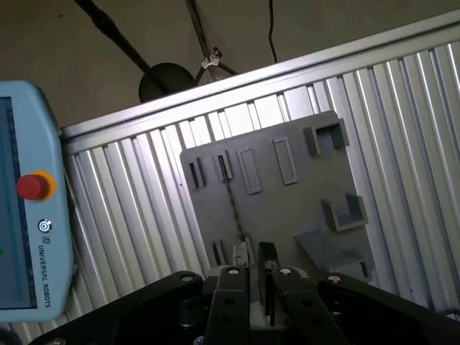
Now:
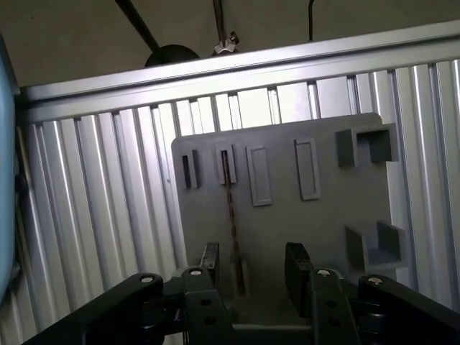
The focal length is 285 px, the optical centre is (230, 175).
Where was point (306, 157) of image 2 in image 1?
[283, 151]
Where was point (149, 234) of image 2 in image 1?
[171, 227]
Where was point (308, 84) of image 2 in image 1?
[278, 95]
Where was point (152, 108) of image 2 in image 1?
[160, 130]
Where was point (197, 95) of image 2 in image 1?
[194, 115]
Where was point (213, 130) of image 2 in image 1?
[209, 141]
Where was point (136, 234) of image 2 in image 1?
[162, 229]
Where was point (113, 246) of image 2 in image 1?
[145, 241]
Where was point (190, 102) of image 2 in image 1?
[189, 121]
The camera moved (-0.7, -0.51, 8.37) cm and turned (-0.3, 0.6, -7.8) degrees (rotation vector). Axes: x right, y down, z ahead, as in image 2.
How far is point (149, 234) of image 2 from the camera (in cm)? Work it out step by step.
In image 1: (171, 227)
Lens distortion: small
Corrected for the turn = (171, 227) rotated by (0.3, -0.6, 7.8) degrees = (162, 217)
Parallax in y = 217 - 234 = -17 px
Pixels from centre = 217 - 175 = 42 px
Depth = (focal length · move down - pixels from centre · move ahead) / parallax = (285 · (-0.51) - 42 · 8.37) / (-17) = (-145.35 - 351.54) / (-17) = -496.89 / (-17) = 29.2 cm
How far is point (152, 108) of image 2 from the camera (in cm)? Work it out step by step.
In image 1: (160, 130)
Lens distortion: small
Corrected for the turn = (160, 130) rotated by (0.3, -0.6, 7.8) degrees = (164, 119)
Parallax in x = 164 - 152 = 12 px
Pixels from centre = 164 - 230 = -66 px
Depth = (focal length · move right - pixels from centre · move ahead) / parallax = (285 · (-0.7) - (-66) · 8.37) / 12 = (-199.5 - (-552.42)) / 12 = 352.92 / 12 = 29.4 cm
